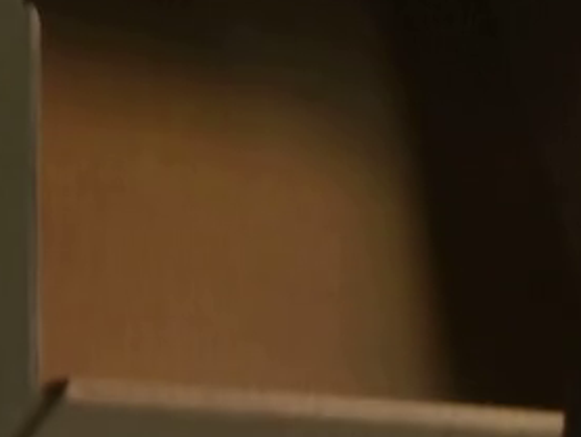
sensor-to-spot at pixel (341, 415) distance: 276 millimetres
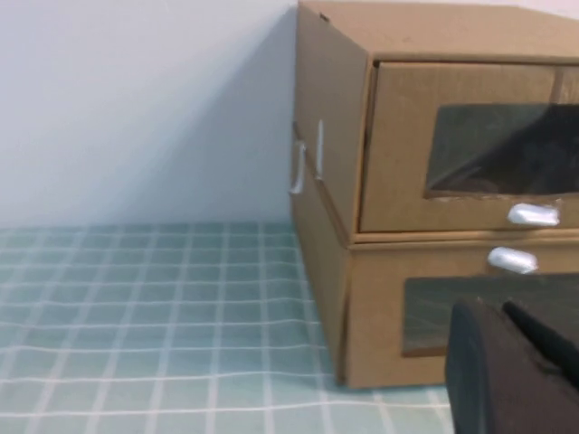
sensor-to-spot at pixel (303, 409) distance: 469 millimetres
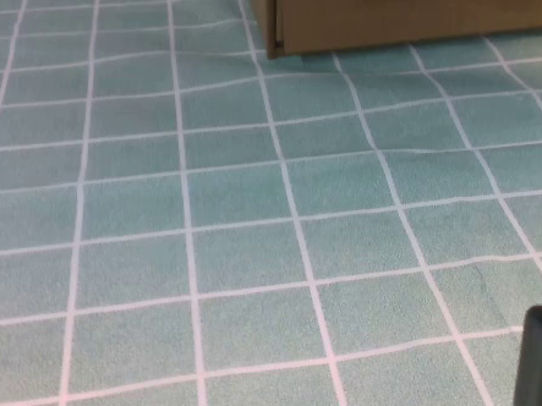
sensor-to-spot at pixel (461, 133) distance: 381 millimetres
